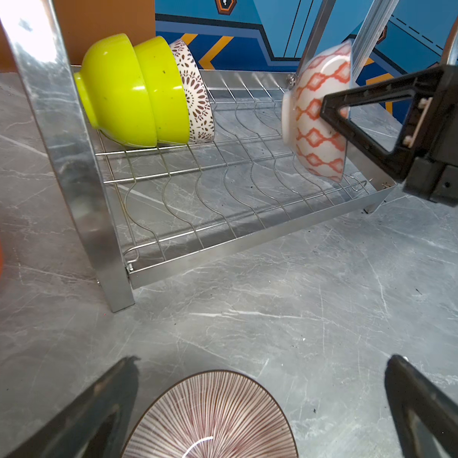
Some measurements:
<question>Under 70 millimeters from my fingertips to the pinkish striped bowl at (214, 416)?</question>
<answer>no</answer>
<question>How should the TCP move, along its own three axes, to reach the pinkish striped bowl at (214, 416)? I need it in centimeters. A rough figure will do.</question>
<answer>left 4 centimeters; down 13 centimeters; forward 5 centimeters</answer>
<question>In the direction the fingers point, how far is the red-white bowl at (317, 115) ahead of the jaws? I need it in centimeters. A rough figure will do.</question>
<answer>16 centimeters</answer>
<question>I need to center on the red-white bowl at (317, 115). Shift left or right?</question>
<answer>right</answer>
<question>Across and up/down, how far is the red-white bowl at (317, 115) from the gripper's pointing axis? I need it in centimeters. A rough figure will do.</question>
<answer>right 4 centimeters; up 7 centimeters</answer>
